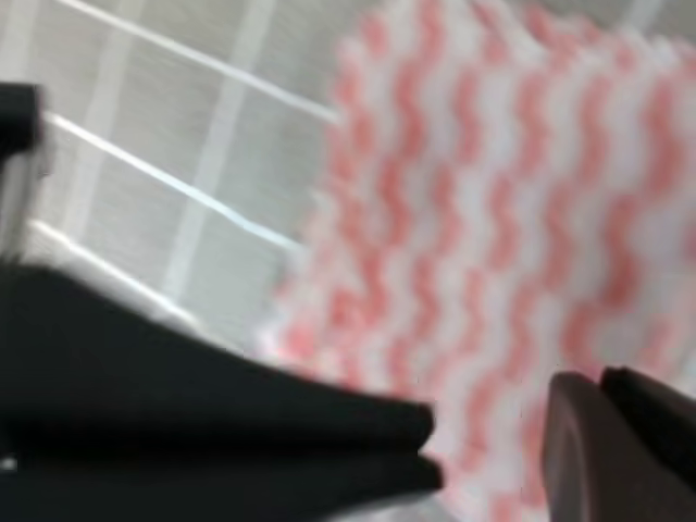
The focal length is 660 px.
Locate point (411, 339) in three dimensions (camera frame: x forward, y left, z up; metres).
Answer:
(0.173, -0.020, -0.015)

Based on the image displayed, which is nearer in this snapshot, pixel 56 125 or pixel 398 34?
pixel 398 34

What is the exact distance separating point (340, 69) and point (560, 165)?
0.062 meters

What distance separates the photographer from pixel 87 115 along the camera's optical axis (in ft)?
0.714

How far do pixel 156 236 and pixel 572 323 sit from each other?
129 millimetres

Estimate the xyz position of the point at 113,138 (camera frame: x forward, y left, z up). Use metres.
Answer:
(0.214, 0.071, 0.046)

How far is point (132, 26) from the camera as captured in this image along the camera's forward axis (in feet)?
0.665

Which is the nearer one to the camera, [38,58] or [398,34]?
[398,34]

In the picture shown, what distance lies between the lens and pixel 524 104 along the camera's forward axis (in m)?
0.151

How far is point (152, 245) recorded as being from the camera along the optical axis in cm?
21.4

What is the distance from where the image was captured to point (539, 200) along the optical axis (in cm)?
15.2

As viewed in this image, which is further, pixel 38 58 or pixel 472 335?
pixel 38 58

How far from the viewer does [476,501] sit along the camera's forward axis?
6.94 inches

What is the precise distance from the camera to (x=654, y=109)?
13.9 cm

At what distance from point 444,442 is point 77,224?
0.143m

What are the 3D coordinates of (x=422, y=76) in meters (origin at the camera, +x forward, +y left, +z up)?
(0.161, -0.021, 0.049)

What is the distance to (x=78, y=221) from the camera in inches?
8.97

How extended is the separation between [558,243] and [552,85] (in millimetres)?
35

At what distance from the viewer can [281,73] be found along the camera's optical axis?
0.595 ft

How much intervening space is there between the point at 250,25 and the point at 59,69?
77 millimetres

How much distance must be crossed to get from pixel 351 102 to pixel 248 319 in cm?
7.2
